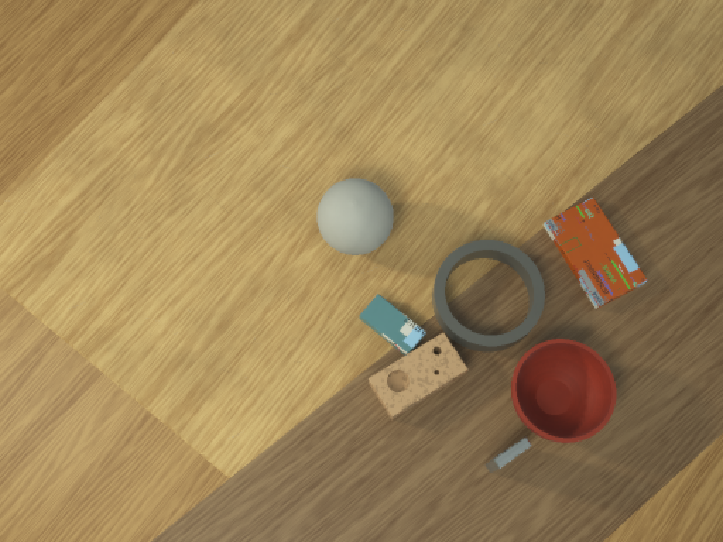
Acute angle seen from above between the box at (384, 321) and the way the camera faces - 48 degrees
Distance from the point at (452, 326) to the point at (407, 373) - 5.5 cm
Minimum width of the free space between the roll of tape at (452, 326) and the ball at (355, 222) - 5.2 cm
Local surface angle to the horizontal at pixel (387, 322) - 0 degrees
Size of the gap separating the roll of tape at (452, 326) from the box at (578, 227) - 3.3 cm
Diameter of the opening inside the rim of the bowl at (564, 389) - 7.7 cm
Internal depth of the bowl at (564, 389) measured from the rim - 4.0 cm
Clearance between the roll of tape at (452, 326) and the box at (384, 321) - 1.6 cm
